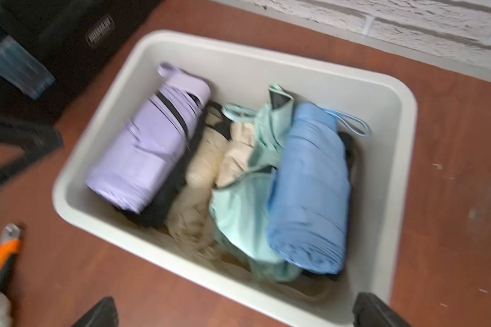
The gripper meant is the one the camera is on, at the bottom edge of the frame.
Input: Is the blue umbrella seen at (310, 187) less than 9 inches away from the gripper tips or not?
A. No
B. Yes
Output: B. Yes
Input: Determine if the end effector, advanced 8 inches along its pointing direction, would still be short of the mint umbrella seen at (242, 207).
A. No
B. Yes
Output: A. No
Input: Lateral offset, tool tip to the beige umbrella seen at (204, 170)?
A. right by 2.0 inches
B. left by 2.0 inches
Output: B. left by 2.0 inches
Input: How far to the left or right of where the gripper is pointing is the lilac umbrella seen at (150, 146)?
A. left by 3.8 inches
B. right by 3.8 inches
Output: A. left by 3.8 inches
Input: Robot, how far forward along the gripper's pointing direction is the beige umbrella seen at (204, 170) from your fingertips?
A. 8.7 inches
B. 18.5 inches
C. 84.5 inches
D. 39.6 inches
Output: A. 8.7 inches
